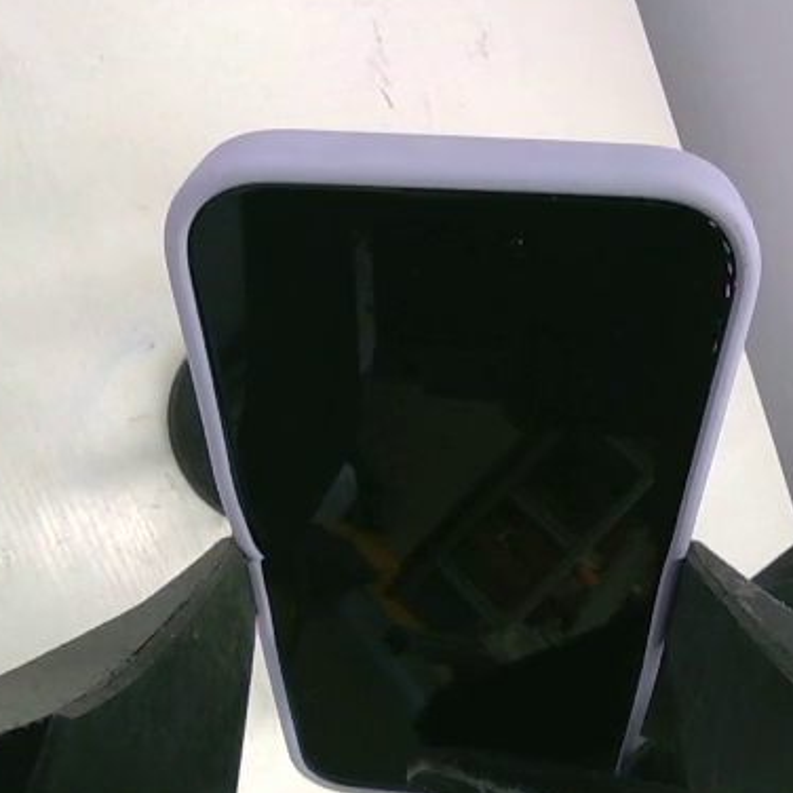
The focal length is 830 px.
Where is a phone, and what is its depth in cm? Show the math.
Location: (467, 344)
Endpoints: (214, 463), (707, 463)
Apparent size = 707 - 214 = 493 px
True size ≈ 7.5 cm
Depth = focal length * true size / apparent size = 830 * 7.5 / 493 = 12.6 cm
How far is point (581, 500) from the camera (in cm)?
13.1
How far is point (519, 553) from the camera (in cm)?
13.8
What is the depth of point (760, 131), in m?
0.701
